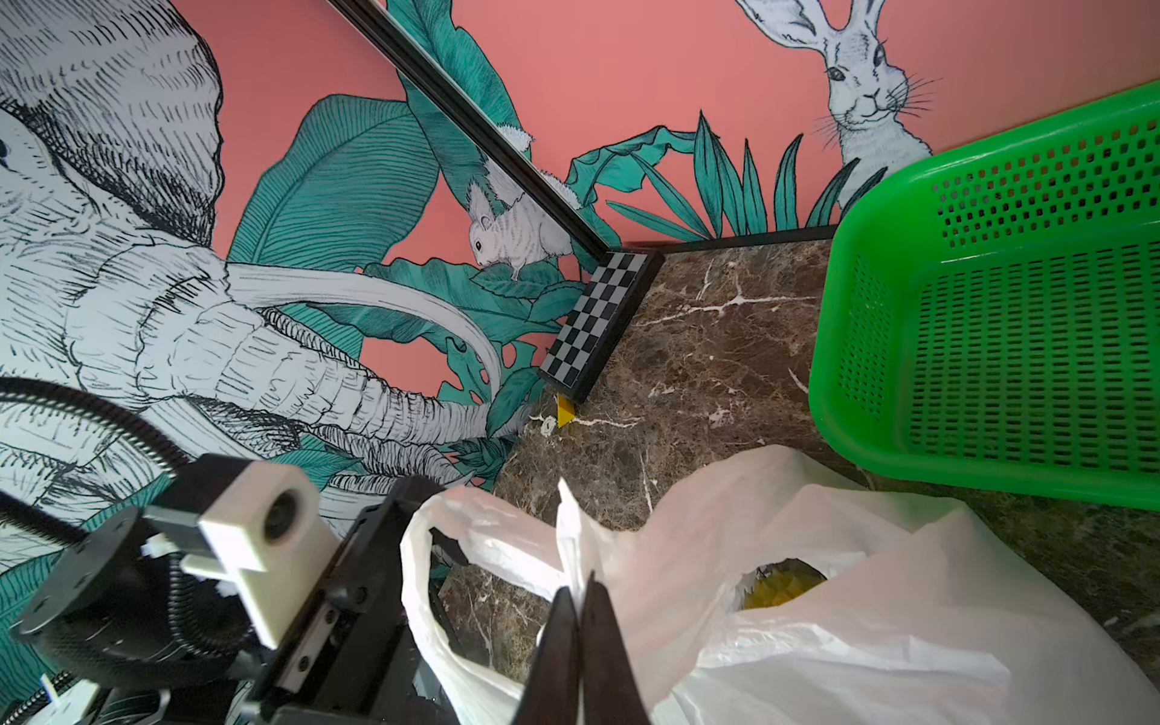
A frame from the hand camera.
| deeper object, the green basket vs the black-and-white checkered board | black-and-white checkered board |
